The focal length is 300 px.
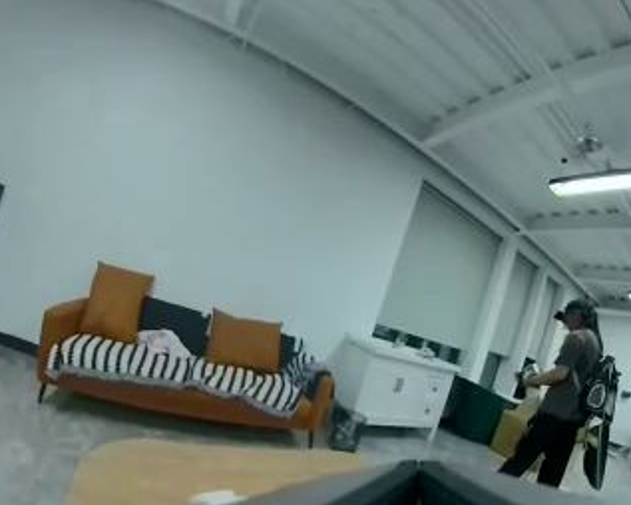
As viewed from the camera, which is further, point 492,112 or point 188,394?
point 492,112

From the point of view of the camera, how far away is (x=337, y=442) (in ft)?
6.307

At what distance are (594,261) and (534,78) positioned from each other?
353.1cm

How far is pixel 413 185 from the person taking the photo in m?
2.947

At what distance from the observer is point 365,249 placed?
2742 mm

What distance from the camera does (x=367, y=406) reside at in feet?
7.005

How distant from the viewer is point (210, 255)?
232.8 cm

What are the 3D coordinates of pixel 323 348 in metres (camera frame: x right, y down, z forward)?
(0.043, 0.827, 2.560)

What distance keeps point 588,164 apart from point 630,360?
4.034 metres

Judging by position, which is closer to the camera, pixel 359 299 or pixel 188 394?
pixel 188 394

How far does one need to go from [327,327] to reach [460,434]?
193.5 centimetres

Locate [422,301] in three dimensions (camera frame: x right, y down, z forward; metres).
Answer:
(1.151, 0.517, 3.105)

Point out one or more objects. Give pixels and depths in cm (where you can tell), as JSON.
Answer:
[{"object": "white cabinet", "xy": [395, 378], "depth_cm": 222.6}, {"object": "person", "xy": [560, 396]}, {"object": "table", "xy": [158, 484]}]

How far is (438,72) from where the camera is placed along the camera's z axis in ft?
6.922

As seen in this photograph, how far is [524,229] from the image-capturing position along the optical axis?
128.63 inches

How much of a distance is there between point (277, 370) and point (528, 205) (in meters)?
3.371

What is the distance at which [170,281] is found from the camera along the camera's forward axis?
2.228 metres

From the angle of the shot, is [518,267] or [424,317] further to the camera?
[518,267]
